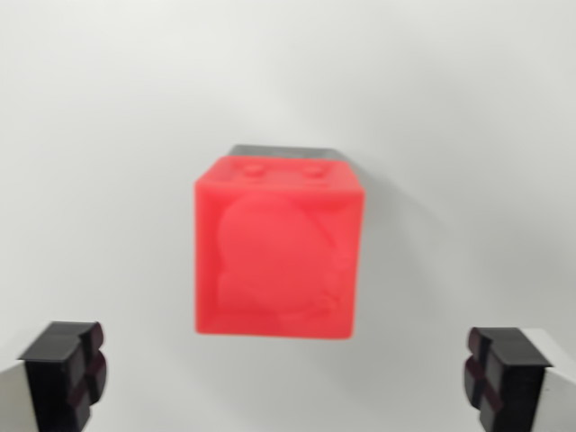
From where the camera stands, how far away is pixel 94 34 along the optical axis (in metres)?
0.230

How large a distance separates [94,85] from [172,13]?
0.055 metres

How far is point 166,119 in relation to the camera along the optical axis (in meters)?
0.242

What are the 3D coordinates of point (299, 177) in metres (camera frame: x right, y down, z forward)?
(0.001, -0.014, 0.161)

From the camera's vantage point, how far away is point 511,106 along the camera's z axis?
0.241 meters

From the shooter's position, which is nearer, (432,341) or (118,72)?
(118,72)

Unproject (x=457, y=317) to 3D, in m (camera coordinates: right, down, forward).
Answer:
(0.097, 0.060, 0.275)

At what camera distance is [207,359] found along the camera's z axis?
0.927 ft

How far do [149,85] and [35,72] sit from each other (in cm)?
5.8

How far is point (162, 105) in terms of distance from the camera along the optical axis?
0.240 m

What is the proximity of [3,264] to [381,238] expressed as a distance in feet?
0.714

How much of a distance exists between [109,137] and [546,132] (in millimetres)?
233

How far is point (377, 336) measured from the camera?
0.913ft

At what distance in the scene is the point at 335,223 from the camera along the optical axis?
14.8 centimetres

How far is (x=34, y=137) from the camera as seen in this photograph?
0.244 meters

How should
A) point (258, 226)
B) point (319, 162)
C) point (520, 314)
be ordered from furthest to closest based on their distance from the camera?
point (520, 314), point (319, 162), point (258, 226)

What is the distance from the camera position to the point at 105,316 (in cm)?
27.4

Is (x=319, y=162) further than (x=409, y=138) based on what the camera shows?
No

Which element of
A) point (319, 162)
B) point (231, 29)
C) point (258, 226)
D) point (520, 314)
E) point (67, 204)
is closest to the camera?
point (258, 226)

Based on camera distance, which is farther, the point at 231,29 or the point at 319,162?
the point at 231,29

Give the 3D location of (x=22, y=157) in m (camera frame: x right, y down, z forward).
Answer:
(-0.147, -0.032, 0.247)

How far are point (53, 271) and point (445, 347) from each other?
23.8 centimetres
